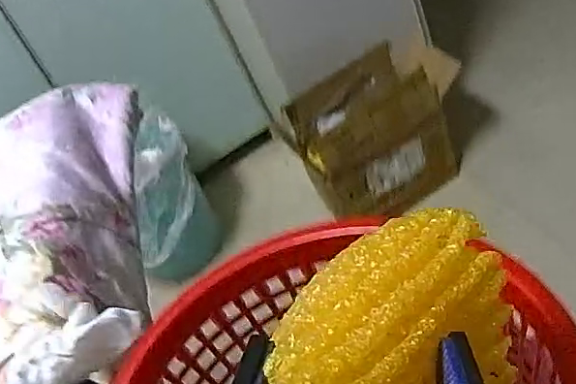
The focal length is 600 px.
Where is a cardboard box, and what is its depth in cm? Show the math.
Position in the image: (371, 134)
Opposite edges: (312, 178), (448, 89)
Size in the image = √((448 - 312)² + (178 - 89)²) = 163 px
Physical size ≈ 30.2 cm
Distance from the camera = focal length × physical size / size in the image = 600 × 30.2 / 163 = 111.2 cm
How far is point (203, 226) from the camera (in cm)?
120.3
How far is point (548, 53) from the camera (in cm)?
139.8
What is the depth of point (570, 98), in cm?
126.6
